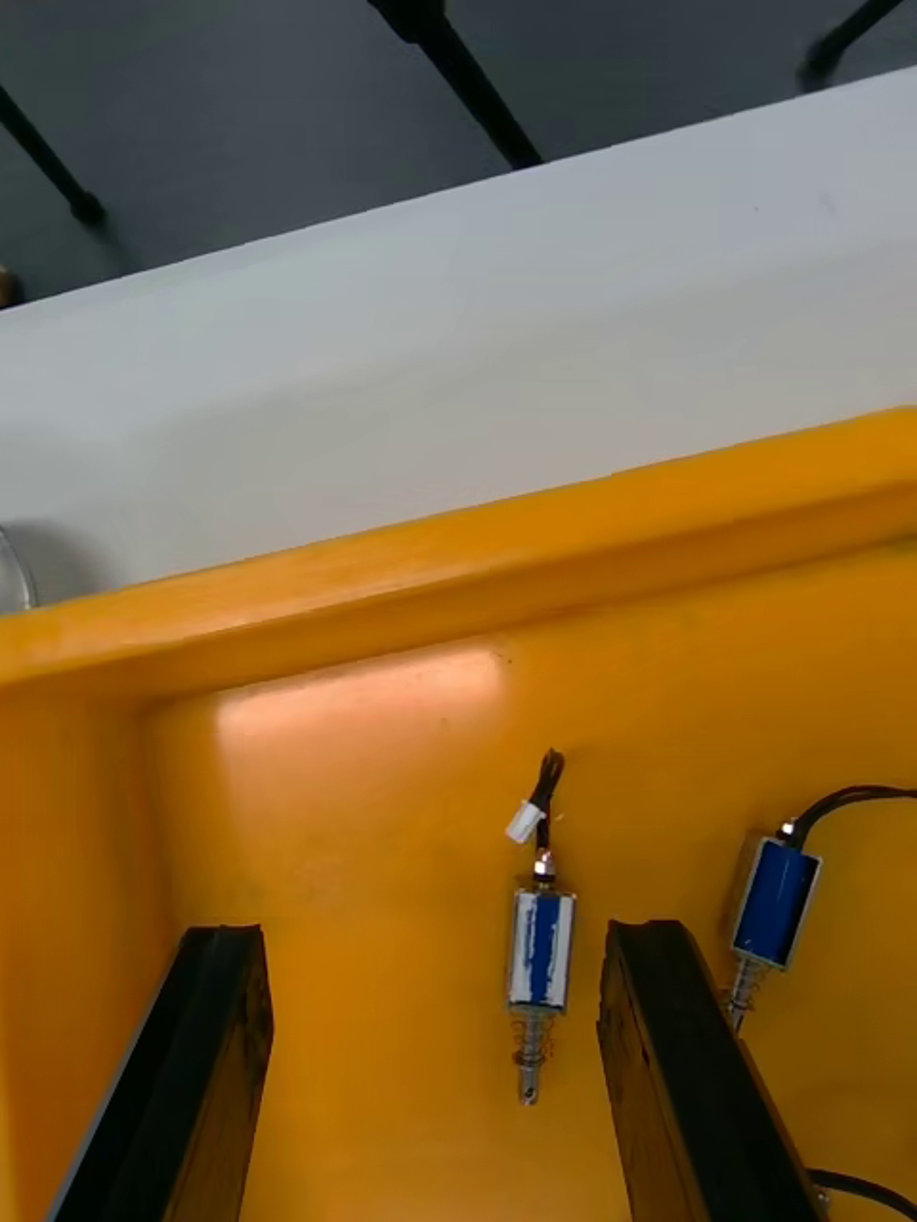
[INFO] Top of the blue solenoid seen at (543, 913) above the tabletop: 2 inches
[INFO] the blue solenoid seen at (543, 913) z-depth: 8 inches
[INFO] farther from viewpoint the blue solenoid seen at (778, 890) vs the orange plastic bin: The orange plastic bin
